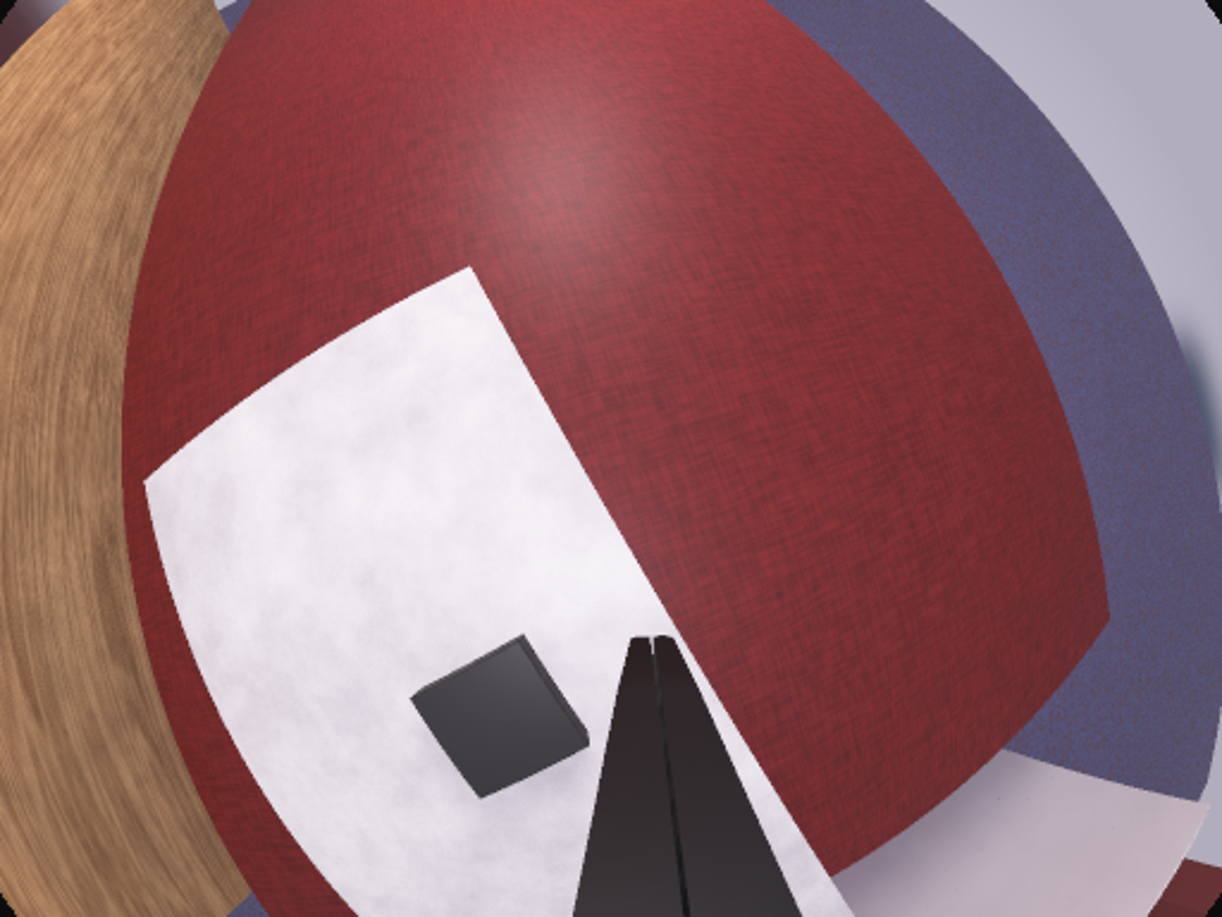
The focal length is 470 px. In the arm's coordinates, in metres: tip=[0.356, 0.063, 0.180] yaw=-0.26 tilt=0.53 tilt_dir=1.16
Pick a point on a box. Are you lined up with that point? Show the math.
Box: pixel (502, 717)
Where the gripper would land: (604, 595)
Gap right in the image ≈ -0.056 m
Gap up in the image ≈ -0.067 m
Image right, in the arm's axes = (cos(yaw), sin(yaw)) = (cos(-0.26), sin(-0.26)) = (0.966, -0.257)
Image up, in the arm's axes = (-sin(yaw), cos(yaw)) = (0.257, 0.966)
Move = gap right * image right + gap up * image up = -0.056 * (0.966, -0.257) + (-0.067) * (0.257, 0.966) = (-0.071, -0.050) m
Target = tip + move = (0.356, 0.063) + (-0.071, -0.050) = (0.285, 0.013) m
Distance to move = sqrt((-0.071)^2 + (-0.050)^2) = 0.087 m
Lined up (within 0.02 m)? 0.087 >= 0.02, so no
